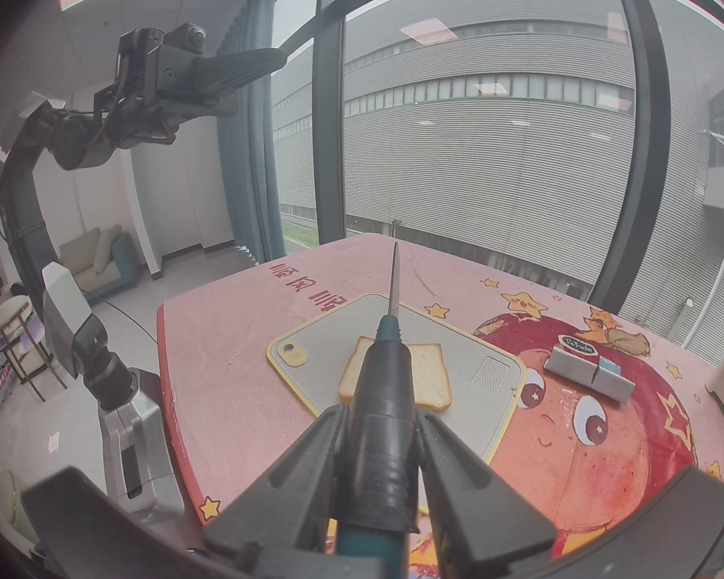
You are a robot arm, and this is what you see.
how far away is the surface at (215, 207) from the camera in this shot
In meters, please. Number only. 2.676
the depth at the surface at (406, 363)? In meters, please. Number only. 0.084
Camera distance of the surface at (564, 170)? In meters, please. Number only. 0.523
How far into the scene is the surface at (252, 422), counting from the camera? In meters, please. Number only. 0.181
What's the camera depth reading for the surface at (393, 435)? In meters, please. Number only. 0.061
